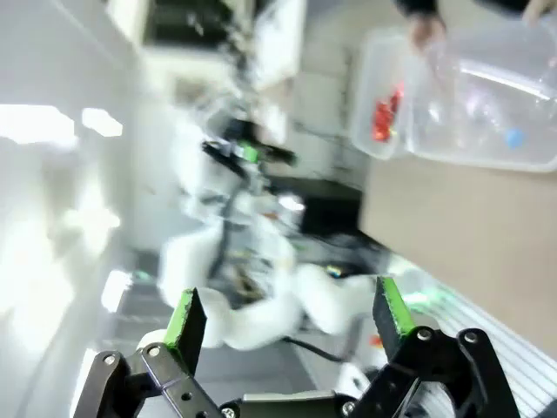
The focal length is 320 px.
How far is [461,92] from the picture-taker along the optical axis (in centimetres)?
60.9

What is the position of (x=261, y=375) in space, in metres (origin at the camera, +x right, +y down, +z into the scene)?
(-0.232, 2.116, 3.797)

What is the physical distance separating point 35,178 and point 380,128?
2476 mm

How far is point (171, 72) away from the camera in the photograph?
4.430 m

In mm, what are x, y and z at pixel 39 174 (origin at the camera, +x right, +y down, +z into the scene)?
(-1944, -330, 2024)

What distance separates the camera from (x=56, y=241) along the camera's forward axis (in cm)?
231.6

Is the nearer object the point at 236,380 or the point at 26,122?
the point at 26,122

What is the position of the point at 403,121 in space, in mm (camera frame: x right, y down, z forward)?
(352, -266, 820)

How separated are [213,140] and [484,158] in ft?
1.873

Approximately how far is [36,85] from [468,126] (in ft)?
9.075

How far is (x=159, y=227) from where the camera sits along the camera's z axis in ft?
17.033

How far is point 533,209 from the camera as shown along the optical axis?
17.55 inches

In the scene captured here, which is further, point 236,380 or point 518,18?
point 236,380

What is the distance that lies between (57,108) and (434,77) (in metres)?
2.911

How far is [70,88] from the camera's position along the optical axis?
240.2cm

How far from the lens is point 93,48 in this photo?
9.022ft

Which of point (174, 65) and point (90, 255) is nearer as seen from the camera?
point (90, 255)

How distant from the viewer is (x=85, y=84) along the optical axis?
2730mm

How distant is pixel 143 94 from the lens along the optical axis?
443.2 centimetres

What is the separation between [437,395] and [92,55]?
4.013 meters

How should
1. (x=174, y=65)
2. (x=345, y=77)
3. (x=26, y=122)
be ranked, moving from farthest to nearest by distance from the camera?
1. (x=174, y=65)
2. (x=345, y=77)
3. (x=26, y=122)

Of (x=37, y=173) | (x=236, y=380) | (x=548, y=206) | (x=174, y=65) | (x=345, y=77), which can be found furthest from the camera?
(x=174, y=65)

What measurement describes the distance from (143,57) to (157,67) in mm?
311
